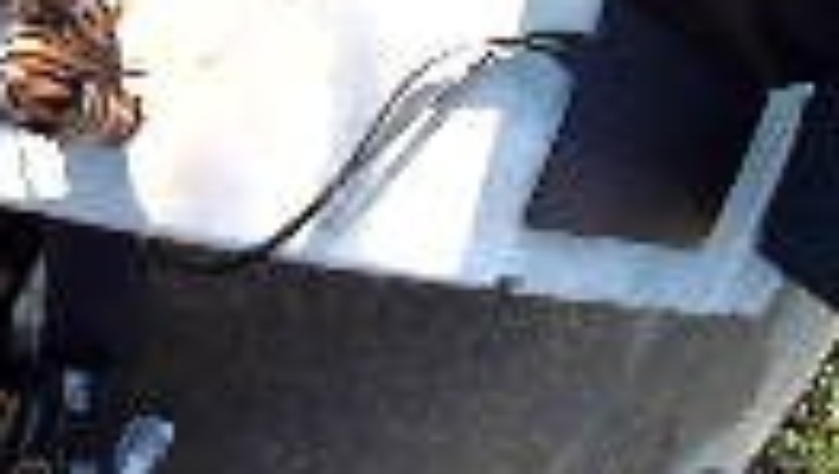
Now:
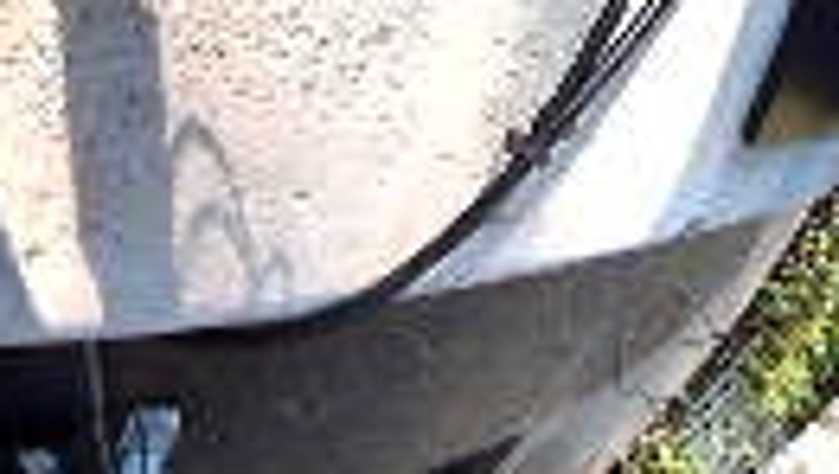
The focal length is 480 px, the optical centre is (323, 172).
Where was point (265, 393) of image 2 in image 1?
[251, 430]
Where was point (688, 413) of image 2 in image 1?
out of view
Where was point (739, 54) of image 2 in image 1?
[498, 171]
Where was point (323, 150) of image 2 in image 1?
[251, 180]
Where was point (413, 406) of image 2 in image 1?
out of view
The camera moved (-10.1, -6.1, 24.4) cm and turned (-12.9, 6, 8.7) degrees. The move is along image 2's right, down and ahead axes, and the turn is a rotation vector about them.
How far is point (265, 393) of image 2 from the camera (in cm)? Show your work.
In image 1: (251, 430)
Lens distortion: too large to triangulate
Depth by eye ≈ 100.4 cm
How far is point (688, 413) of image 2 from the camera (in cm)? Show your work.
In image 1: out of view, so can't triangulate
Depth by eye ≈ 327.8 cm
